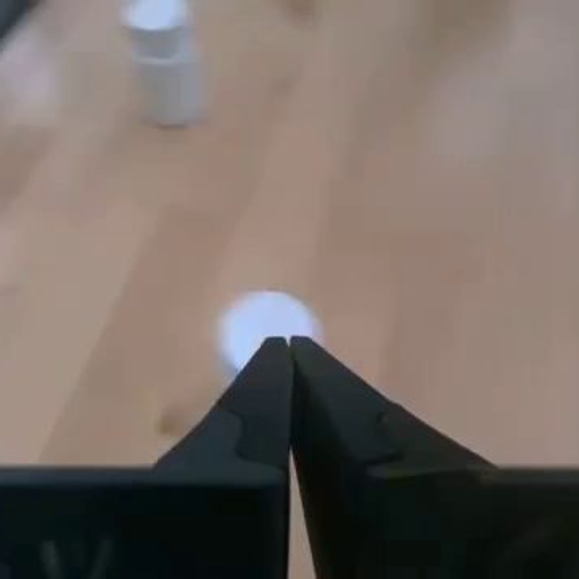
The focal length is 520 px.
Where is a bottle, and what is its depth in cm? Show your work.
Position in the image: (164, 53)
Edge pixels: (136, 68), (196, 54)
Apparent span = sqrt((196 - 136)^2 + (68 - 54)^2) = 62 px
Actual span ≈ 3.7 cm
Depth = focal length * actual span / apparent span = 520 * 3.7 / 62 = 31.0 cm
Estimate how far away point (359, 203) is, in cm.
31.1
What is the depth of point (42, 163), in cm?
34.2
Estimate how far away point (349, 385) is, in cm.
8.3
